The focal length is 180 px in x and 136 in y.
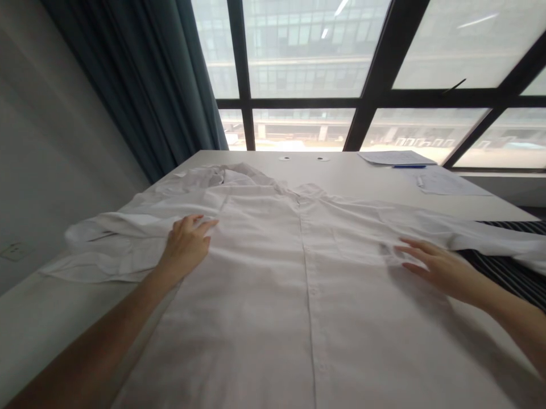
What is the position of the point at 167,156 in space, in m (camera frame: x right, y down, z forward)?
(-0.756, -0.460, 1.264)

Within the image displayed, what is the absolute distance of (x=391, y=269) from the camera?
36.0 centimetres

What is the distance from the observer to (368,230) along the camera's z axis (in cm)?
45.9

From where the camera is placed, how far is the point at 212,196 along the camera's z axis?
19.36 inches

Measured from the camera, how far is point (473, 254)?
374 mm

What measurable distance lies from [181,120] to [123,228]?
1.126 meters

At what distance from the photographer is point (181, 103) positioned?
3.499 ft

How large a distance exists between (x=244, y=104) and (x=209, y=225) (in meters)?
1.260

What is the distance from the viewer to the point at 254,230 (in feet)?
1.389

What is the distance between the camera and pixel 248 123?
1.271 metres

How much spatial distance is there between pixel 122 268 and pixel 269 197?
0.388 meters

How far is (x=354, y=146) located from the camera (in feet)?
4.476

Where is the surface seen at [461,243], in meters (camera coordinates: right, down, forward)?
(0.409, 0.113, 0.391)

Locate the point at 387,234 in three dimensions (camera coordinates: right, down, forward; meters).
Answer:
(0.285, 0.099, 0.449)

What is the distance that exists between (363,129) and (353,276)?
136.7 cm

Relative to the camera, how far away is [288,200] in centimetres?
53.3

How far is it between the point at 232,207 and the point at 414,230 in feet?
1.548

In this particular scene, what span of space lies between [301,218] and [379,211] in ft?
0.769
